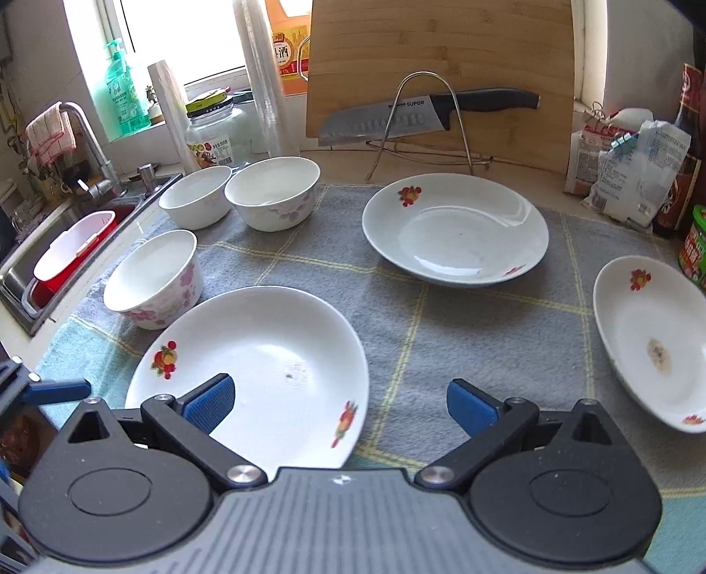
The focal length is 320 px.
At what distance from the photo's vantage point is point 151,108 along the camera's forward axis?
585 mm

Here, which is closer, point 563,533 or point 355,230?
point 563,533

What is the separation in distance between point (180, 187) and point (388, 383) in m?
0.393

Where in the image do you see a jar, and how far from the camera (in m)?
(216, 133), 0.449 m

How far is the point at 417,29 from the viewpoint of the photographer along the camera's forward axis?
295 millimetres

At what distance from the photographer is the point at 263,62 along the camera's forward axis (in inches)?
14.23

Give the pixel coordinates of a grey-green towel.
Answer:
(463,327)

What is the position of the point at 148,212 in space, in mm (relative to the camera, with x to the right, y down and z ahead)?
(-340, -158, 491)

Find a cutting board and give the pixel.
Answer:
(441, 66)

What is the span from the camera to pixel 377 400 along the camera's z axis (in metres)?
0.213

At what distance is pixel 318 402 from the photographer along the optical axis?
0.213 metres

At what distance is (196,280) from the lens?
28.1 centimetres

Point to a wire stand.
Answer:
(460, 118)

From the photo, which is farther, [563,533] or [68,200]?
[68,200]

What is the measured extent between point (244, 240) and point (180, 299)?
0.391 feet

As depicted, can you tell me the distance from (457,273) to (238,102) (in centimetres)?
49.3

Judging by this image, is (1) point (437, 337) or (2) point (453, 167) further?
(2) point (453, 167)

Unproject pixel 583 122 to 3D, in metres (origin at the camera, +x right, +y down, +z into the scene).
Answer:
(0.325, -0.240, 0.301)

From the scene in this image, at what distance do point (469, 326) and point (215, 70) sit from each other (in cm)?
77.7

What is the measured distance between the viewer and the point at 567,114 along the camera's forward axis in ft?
0.862

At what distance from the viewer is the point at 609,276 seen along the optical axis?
0.219 meters

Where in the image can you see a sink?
(75, 247)
